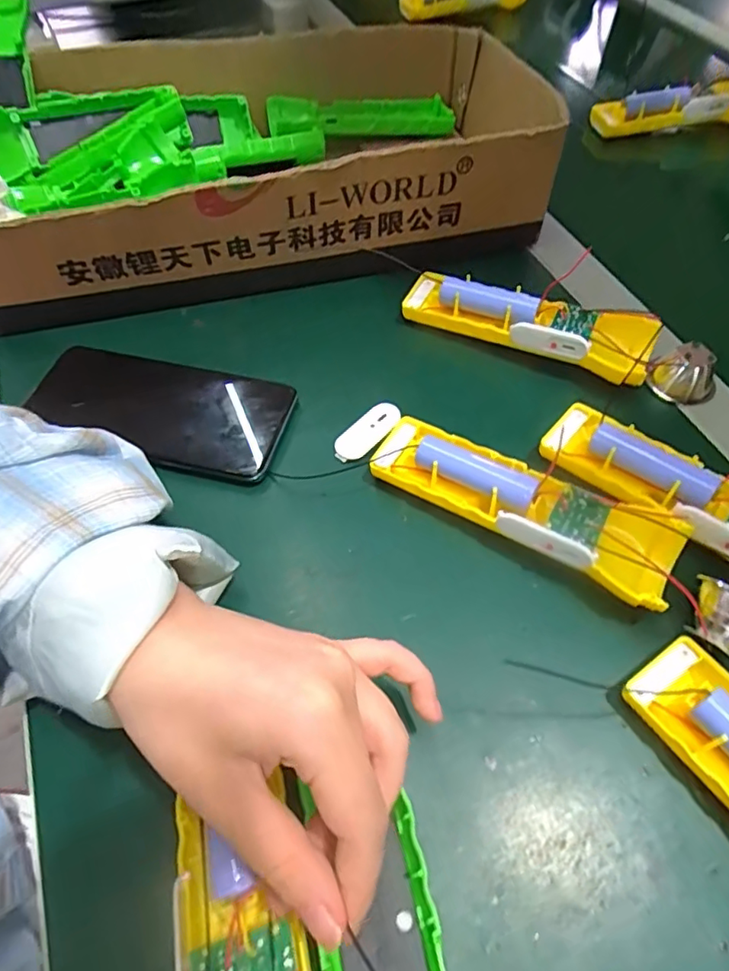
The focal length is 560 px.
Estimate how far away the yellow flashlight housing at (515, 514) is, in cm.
30.2
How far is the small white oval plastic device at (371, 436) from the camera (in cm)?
34.3
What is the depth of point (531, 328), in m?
0.361
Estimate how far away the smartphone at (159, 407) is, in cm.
35.0
